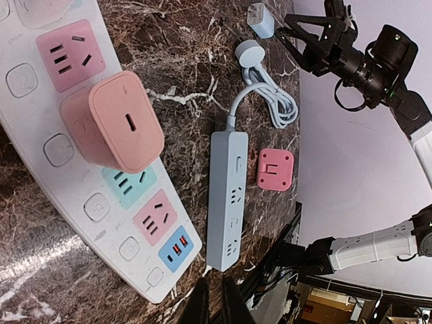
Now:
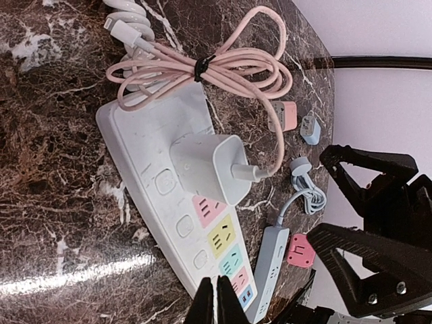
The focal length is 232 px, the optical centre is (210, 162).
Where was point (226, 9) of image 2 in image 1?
out of view
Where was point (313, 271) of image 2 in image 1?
[299, 204]
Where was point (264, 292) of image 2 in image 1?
[227, 224]
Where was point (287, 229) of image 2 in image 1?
[243, 133]
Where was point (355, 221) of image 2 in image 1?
[338, 141]
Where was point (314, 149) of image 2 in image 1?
[272, 50]
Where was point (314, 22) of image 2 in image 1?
out of view
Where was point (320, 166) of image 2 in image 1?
[286, 74]
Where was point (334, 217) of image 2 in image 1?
[313, 139]
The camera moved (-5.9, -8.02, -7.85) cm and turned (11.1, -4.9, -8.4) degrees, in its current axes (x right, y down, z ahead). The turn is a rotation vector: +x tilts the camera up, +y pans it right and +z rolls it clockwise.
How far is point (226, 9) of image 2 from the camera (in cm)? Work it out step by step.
In image 1: out of view, so can't triangulate
Depth by eye ≈ 22.2 cm
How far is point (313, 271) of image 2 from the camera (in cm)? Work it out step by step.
In image 1: (299, 204)
Lens distortion: too large to triangulate
Depth by eye ≈ 70.7 cm
